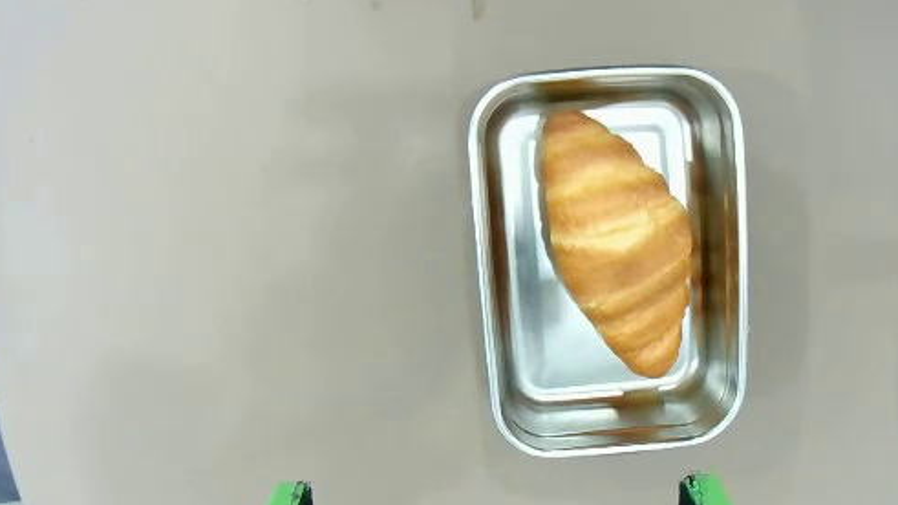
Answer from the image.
Operator: Need depth of the container at (567,399) from the camera. I need it in cm. Digits only.
Robot: 37.7
Operator: how long is the bread actually, not in the image
I need it in cm. Digits only.
Robot: 12.6
Operator: How much jaw opening does the bread require? I need it in cm. Digits only.
Robot: 7.1
